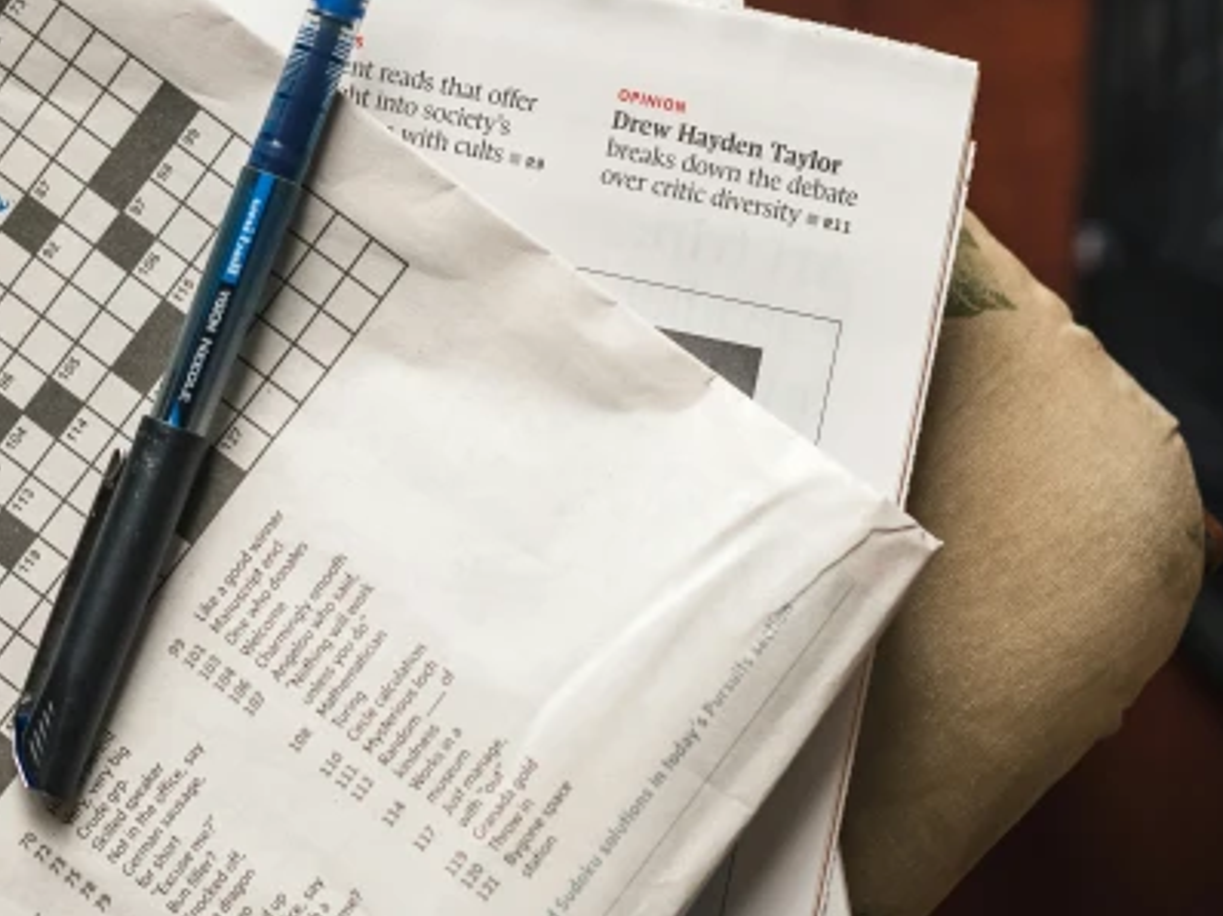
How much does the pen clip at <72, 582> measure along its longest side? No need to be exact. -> ~42 mm
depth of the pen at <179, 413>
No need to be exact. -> ~447 mm
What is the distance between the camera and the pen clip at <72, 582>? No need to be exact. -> ~448 mm
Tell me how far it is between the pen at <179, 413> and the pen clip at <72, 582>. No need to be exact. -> ~30 mm
